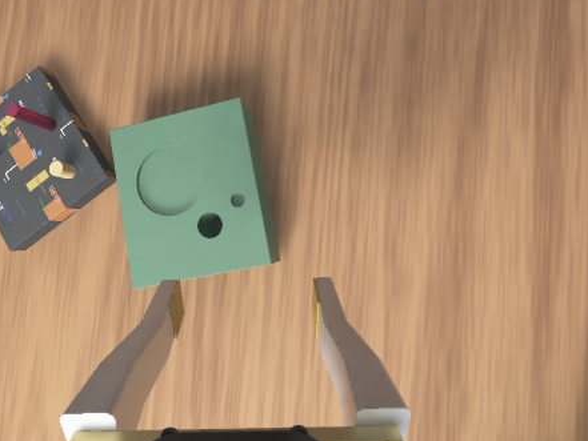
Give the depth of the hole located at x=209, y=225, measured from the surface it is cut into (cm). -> about 2.3 centimeters
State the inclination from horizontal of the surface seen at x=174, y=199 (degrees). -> about 0°
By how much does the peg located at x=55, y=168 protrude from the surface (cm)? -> about 1.3 centimeters
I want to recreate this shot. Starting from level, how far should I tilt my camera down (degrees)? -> about 83°
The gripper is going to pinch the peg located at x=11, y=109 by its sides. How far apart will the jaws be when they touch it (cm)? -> about 0.8 centimeters
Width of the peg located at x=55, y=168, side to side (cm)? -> about 1.0 centimeters
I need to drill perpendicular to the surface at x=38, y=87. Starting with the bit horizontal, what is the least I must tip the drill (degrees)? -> about 90°
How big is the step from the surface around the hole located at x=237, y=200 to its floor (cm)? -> about 0.4 centimeters
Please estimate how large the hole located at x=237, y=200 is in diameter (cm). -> about 0.8 centimeters
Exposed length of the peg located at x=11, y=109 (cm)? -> about 3.4 centimeters
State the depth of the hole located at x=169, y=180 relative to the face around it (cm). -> about 0.3 centimeters
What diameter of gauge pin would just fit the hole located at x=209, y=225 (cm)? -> about 1.5 centimeters
